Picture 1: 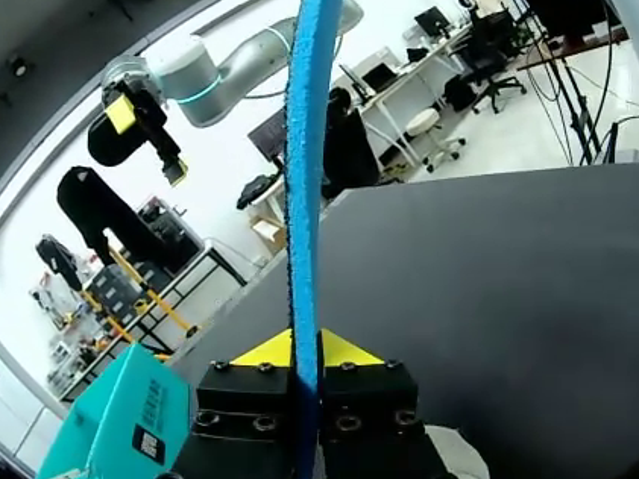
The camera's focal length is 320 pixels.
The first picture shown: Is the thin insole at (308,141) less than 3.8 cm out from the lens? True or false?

false

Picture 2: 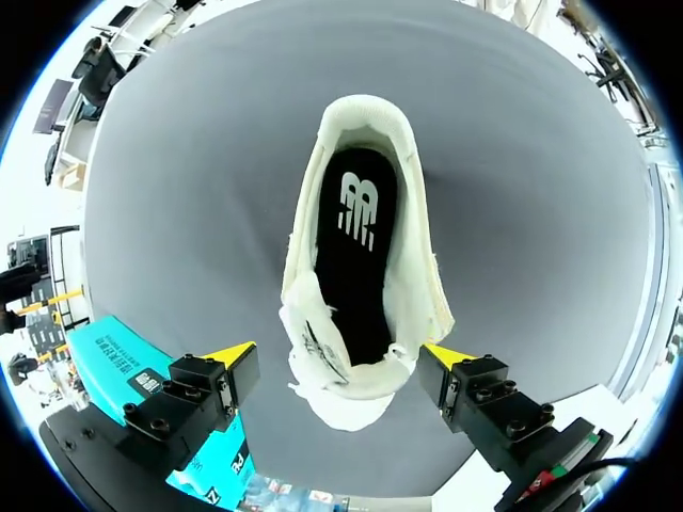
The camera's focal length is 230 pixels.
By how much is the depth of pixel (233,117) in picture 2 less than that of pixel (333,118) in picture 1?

191.0 cm

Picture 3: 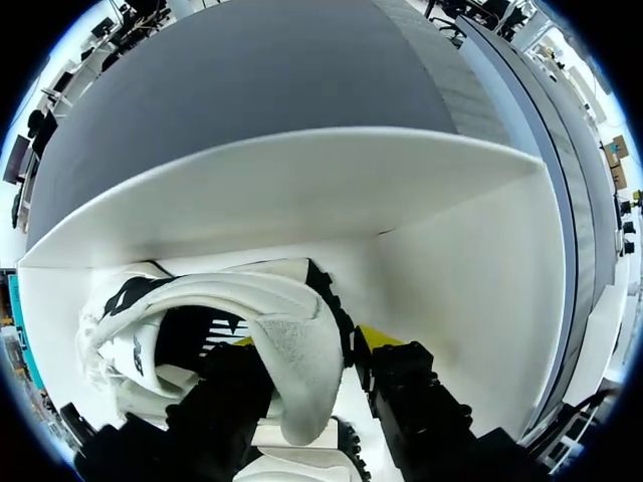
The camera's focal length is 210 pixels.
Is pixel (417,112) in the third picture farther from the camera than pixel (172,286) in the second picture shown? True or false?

false

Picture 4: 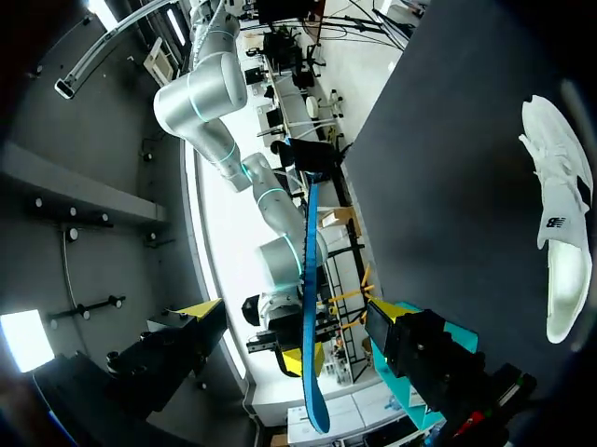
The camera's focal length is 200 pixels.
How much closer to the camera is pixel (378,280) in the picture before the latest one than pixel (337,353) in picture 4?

247.8 cm

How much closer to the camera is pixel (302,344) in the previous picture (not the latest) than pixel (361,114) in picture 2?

2.2 cm

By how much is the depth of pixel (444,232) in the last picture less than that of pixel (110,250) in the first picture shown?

140.7 cm

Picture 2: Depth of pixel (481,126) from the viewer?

roughly 17.4 cm

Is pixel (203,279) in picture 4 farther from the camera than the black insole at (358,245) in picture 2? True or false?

true

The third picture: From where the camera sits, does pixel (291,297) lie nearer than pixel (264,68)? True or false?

true

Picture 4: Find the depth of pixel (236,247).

roughly 314.3 cm

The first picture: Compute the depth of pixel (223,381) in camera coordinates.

roughly 7.8 cm

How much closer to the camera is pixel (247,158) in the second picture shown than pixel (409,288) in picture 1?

21.0 cm

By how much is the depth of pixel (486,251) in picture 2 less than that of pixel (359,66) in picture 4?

127.5 cm

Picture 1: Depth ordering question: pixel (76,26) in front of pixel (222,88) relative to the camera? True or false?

false

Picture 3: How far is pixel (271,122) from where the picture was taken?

roughly 17.6 cm

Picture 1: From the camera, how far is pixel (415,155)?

roughly 302.2 cm

